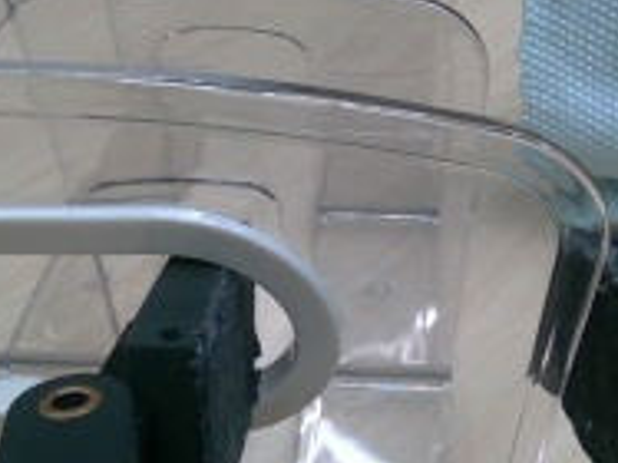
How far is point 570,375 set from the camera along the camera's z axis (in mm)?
89

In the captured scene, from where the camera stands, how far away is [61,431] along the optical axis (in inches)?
2.51

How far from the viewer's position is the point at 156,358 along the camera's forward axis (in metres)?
0.070

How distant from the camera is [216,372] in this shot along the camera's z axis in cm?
7.5

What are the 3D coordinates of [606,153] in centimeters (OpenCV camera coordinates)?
(10.2, -2.7, 24.0)

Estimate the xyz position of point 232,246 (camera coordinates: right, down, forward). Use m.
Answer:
(-0.008, 0.002, 0.081)

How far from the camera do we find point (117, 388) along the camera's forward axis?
0.227 ft

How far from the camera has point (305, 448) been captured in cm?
21.0

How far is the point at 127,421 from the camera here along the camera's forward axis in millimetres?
64

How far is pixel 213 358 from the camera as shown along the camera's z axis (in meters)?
0.074

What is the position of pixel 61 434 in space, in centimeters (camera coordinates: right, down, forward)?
(-2.1, 1.8, 6.3)

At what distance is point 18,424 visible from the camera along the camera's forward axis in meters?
0.065
